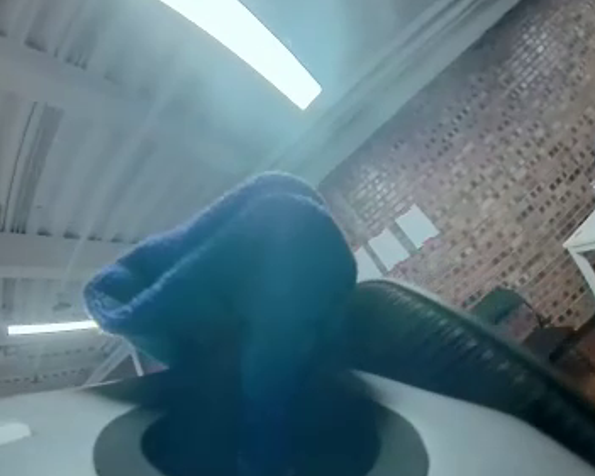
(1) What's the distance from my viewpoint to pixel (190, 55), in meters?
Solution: 1.343
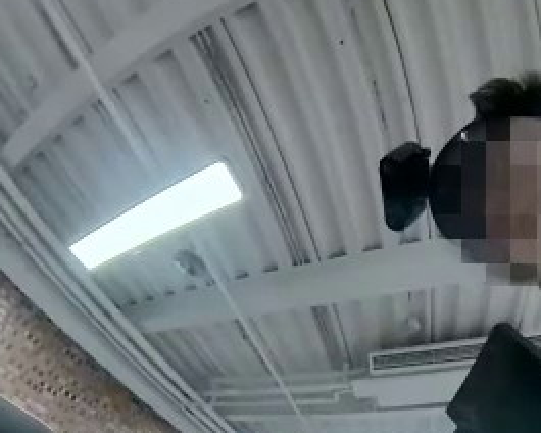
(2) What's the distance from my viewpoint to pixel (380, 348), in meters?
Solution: 2.408
